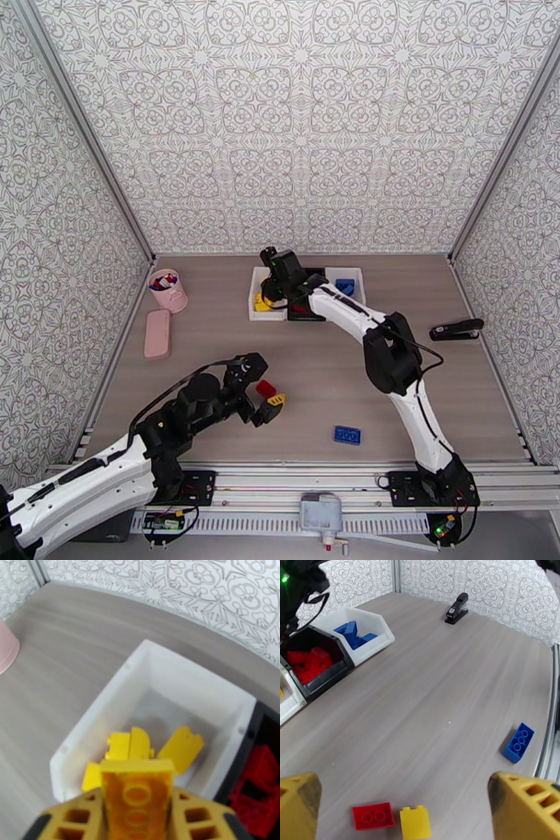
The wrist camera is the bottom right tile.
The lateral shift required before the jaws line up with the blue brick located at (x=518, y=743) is 7.2 inches right.
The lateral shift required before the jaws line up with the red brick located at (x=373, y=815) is 1.4 inches left.
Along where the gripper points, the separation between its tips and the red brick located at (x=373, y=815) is 1.9 inches.
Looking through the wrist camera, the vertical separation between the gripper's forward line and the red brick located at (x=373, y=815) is 5.4 inches down.
